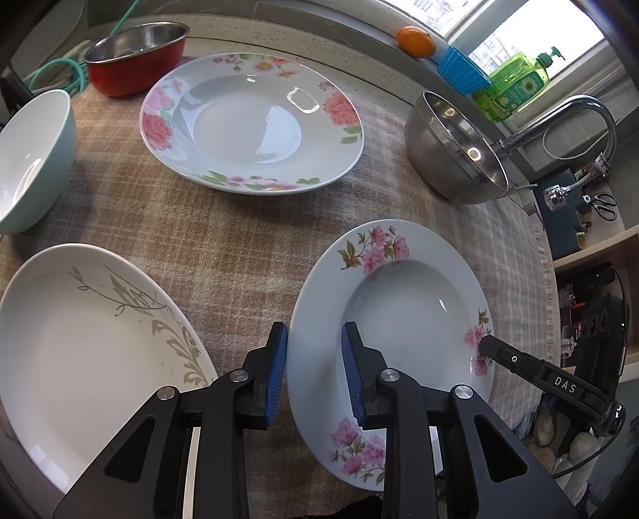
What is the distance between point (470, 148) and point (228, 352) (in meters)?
0.34

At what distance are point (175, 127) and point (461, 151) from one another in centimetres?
23.2

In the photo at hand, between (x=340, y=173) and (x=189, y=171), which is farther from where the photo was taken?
(x=340, y=173)

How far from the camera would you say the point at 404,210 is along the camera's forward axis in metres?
0.22

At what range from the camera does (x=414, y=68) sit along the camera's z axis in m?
0.31

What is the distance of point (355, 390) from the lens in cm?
7.9

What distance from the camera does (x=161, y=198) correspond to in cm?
14.0

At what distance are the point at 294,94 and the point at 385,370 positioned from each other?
0.773ft

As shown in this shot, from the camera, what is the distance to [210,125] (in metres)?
0.17

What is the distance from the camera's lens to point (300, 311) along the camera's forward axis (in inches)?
5.01

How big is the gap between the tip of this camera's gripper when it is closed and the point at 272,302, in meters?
0.04

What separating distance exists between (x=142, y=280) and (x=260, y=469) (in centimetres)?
13.8

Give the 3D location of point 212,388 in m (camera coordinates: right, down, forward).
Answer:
(-0.034, 0.041, 0.069)

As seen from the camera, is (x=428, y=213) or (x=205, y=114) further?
(x=428, y=213)

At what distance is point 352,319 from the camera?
15.2 centimetres

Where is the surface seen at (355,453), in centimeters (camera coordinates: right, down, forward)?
(2.4, 10.9, 11.1)

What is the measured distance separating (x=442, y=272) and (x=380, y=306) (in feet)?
0.22

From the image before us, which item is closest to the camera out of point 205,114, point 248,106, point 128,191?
point 128,191

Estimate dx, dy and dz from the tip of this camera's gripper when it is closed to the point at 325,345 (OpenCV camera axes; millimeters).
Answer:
(6, 9, 0)

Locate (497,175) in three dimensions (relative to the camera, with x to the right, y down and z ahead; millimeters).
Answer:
(225, -112, 227)

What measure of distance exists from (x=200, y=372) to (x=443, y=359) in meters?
0.18

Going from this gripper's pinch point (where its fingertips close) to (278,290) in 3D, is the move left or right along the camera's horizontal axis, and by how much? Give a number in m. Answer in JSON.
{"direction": "left", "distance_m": 0.023}

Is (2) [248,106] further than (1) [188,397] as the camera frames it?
Yes

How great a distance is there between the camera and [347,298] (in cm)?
14.5

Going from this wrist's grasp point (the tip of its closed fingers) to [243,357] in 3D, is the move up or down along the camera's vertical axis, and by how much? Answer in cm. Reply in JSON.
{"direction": "down", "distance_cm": 2.0}

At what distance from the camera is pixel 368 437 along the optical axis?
11.9cm

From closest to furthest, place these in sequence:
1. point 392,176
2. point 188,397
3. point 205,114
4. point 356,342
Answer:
point 188,397
point 356,342
point 205,114
point 392,176
